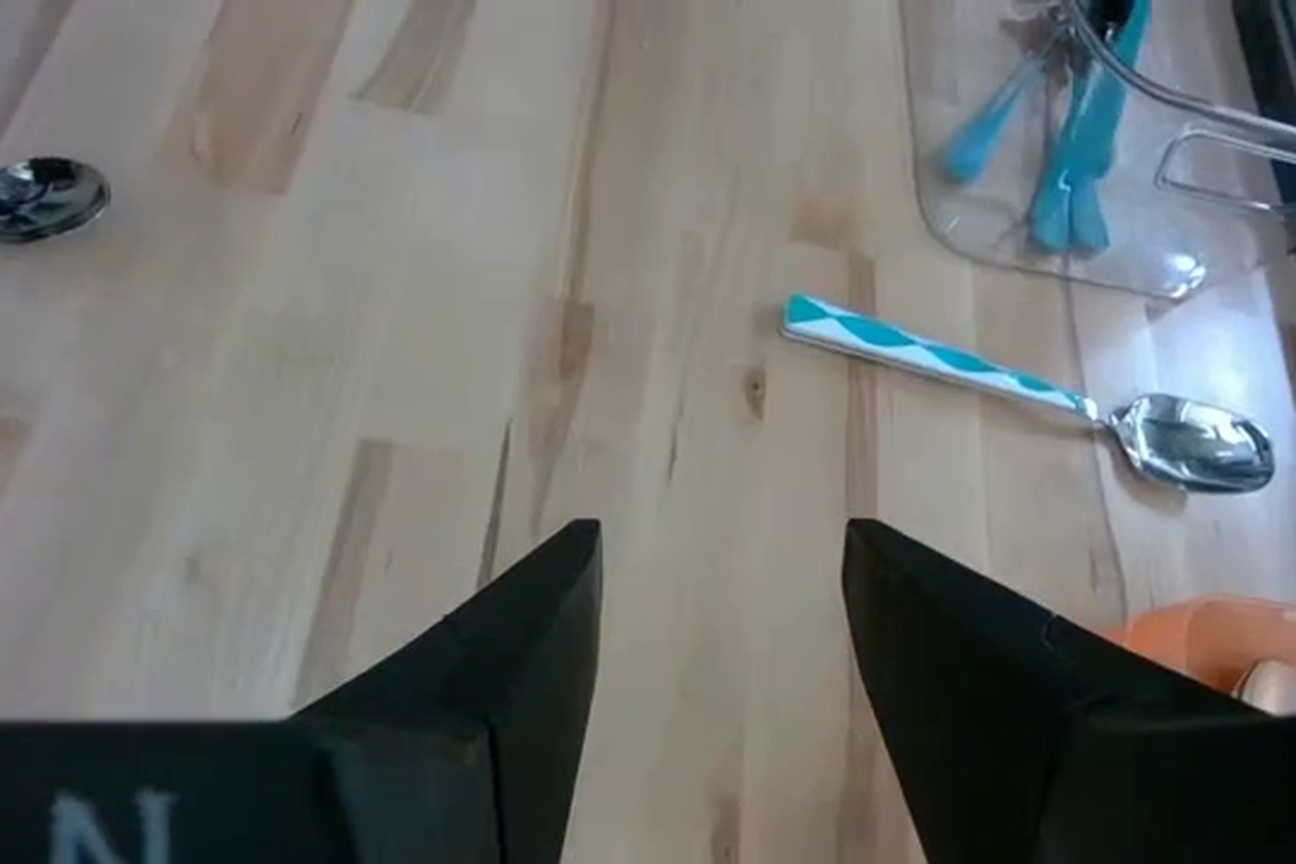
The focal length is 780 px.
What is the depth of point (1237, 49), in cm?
43.4
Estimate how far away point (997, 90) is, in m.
0.37
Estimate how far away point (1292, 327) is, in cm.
36.3
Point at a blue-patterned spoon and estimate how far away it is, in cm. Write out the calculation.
Location: (1009, 382)
Opposite edges: (790, 337), (1274, 468)
Size in the image = sqrt((1274 - 790)**2 + (468 - 337)**2) = 501 px
True size ~ 19.5 cm
Depth = focal length * true size / size in the image = 780 * 19.5 / 501 = 30.4 cm
